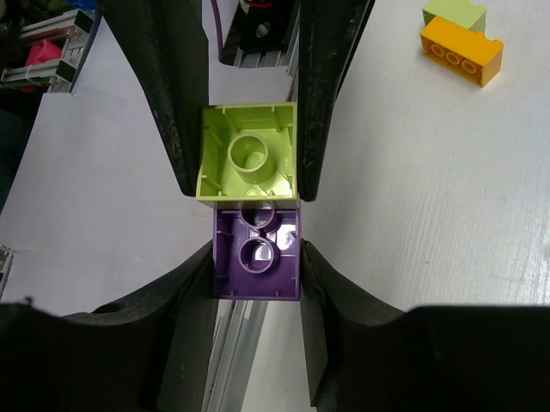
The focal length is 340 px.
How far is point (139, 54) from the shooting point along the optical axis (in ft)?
0.267

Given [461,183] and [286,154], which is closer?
[286,154]

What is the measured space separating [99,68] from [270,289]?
0.667 m

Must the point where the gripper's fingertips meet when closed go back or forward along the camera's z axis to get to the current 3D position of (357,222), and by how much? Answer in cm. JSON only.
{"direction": "forward", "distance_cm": 15.8}

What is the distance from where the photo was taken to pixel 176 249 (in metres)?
0.409

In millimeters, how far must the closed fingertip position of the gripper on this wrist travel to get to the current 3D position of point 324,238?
179

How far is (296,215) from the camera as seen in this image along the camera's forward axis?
12.3 cm

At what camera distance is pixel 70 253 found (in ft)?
1.717

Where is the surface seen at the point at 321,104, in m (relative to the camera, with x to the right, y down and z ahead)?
(0.012, -0.028, 0.088)

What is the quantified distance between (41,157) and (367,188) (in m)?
0.641

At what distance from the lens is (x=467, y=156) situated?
0.898 ft

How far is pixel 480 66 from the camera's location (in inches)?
10.13

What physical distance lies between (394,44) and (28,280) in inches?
25.69

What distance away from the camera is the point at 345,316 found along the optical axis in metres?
0.069

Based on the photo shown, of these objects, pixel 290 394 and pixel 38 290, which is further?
pixel 38 290

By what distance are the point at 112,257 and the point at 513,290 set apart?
18.15 inches

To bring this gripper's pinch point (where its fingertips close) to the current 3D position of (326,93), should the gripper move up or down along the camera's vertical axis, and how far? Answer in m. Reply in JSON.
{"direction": "up", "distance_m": 0.046}

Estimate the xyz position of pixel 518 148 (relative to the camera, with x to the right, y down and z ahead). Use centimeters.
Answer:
(18.8, -4.9, 25.7)

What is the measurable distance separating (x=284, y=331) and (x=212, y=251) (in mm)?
219

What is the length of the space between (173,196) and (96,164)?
20.3 cm

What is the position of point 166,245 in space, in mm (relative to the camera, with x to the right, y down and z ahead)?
(-136, 42, 420)

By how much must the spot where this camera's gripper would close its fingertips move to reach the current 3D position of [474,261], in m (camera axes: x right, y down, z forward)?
(0.158, 0.022, 0.105)

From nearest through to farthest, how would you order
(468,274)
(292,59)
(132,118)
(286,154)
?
(286,154) → (468,274) → (292,59) → (132,118)

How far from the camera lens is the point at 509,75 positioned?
27.2 centimetres

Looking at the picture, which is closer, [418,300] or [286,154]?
[286,154]

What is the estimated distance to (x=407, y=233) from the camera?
0.930 feet

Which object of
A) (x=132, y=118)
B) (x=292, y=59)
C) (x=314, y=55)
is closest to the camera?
(x=314, y=55)
